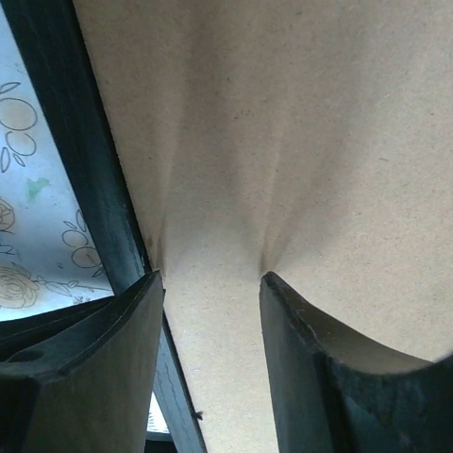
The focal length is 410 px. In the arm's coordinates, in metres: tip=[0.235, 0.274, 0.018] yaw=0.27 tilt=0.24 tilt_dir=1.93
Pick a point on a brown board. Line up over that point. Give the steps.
Brown board: pixel (394, 141)
Where the gripper would land: (210, 272)
Offset right in the picture ≈ 0.056 m
Offset up in the picture ≈ 0.053 m
Picture right, in the arm's axes = (cos(yaw), sin(yaw)) = (cos(0.27), sin(0.27)) = (0.964, 0.267)
Picture up, in the arm's axes = (-sin(yaw), cos(yaw)) = (-0.267, 0.964)
Move = offset right · picture right + offset up · picture up = 0.056 · (0.964, 0.267) + 0.053 · (-0.267, 0.964) = (0.040, 0.066) m
Target = tip + move = (0.235, 0.274) + (0.040, 0.066) = (0.275, 0.340) m
Length of the move = √(0.040² + 0.066²) = 0.077 m
Lined up to begin with (within 0.02 m)? 0.077 ≥ 0.02, so no
